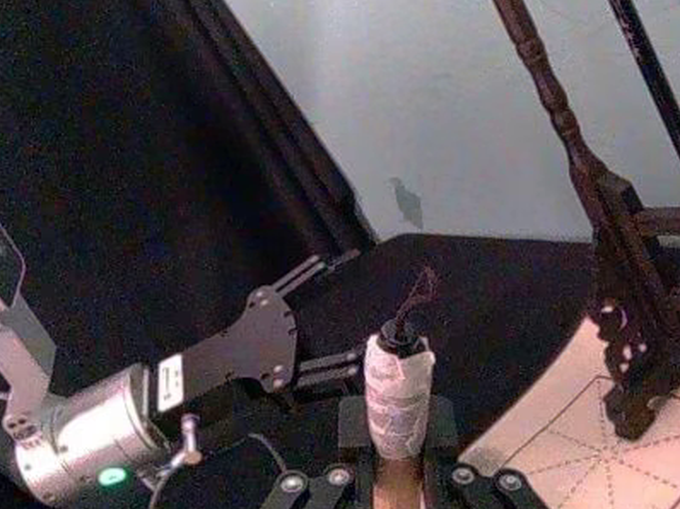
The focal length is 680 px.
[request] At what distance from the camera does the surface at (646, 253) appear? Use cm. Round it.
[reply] 33 centimeters
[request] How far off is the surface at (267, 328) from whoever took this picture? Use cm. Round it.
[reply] 40 centimeters
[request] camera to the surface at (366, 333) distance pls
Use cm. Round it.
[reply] 69 centimeters
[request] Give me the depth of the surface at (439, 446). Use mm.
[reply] 146 millimeters
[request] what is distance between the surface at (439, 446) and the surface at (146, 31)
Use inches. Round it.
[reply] 34 inches
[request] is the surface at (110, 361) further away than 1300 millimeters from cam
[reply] no
